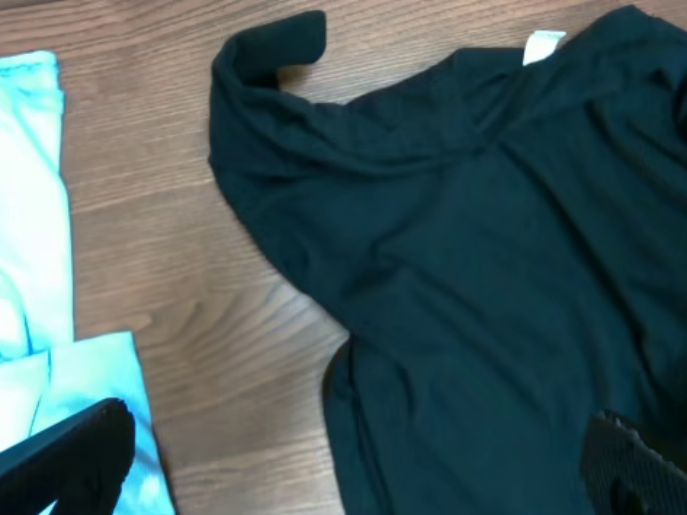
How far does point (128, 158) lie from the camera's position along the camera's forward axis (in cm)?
37.2

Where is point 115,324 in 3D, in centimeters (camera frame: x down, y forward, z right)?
(5.1, 36.5, -17.4)

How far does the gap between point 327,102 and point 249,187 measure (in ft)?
0.324

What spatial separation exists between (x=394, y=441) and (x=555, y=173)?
0.256m

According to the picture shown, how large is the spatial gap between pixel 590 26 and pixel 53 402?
1.688 feet

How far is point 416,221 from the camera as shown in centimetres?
38.3

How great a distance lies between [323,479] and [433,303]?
0.164 meters

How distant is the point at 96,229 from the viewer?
0.368 metres

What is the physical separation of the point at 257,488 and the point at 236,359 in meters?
0.101

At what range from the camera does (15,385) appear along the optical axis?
13.08 inches

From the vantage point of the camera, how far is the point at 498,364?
1.254 ft

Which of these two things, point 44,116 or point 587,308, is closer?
point 44,116

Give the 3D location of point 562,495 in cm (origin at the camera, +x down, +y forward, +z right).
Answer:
(19.6, 37.8, 18.0)

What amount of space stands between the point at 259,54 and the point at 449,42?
0.164 m

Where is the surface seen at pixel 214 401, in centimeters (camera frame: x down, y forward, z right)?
(11.1, 36.7, -9.9)

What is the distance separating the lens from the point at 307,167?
35.7 cm

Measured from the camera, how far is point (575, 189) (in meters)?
0.385

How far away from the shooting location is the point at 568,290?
0.388m

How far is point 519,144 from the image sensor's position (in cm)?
38.7
